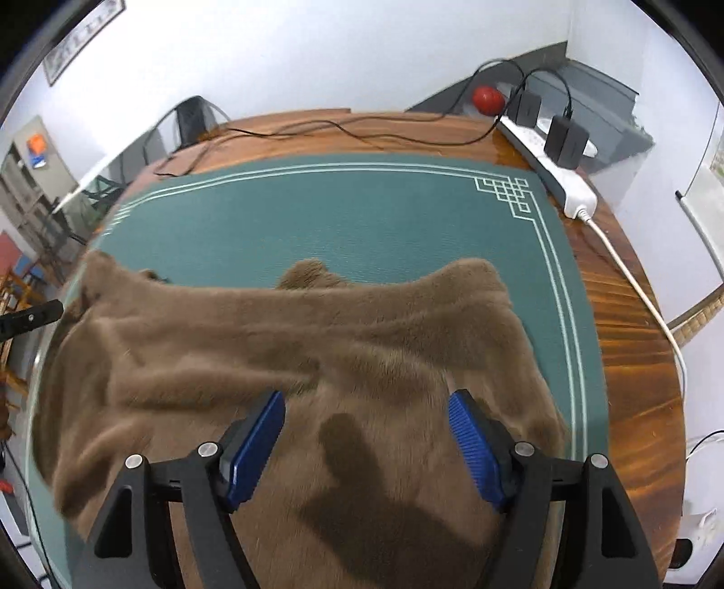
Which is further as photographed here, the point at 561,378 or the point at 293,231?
the point at 293,231

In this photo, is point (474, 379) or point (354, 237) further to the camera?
point (354, 237)

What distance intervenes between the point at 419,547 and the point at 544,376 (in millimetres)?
151

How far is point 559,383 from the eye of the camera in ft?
0.58

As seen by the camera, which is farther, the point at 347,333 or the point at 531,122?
the point at 531,122

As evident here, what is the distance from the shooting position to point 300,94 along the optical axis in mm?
1294

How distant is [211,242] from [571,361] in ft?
1.25

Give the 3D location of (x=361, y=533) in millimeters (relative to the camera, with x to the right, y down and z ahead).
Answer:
(-2, 111, 113)

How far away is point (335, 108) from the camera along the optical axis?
1226 millimetres

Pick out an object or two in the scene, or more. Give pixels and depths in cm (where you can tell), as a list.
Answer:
- white power strip (557, 177): 26.4 cm
- garment (317, 340): 16.2 cm
- round wooden table (634, 363)

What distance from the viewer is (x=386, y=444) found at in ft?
0.45

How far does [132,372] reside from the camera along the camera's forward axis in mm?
151

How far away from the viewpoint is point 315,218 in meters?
0.28

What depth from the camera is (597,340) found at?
7.43 inches

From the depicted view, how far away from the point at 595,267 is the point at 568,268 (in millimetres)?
46

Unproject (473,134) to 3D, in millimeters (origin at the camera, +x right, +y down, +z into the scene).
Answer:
(183, -313, 373)

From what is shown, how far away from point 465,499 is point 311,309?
0.460ft

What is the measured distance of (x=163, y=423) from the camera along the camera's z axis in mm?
143
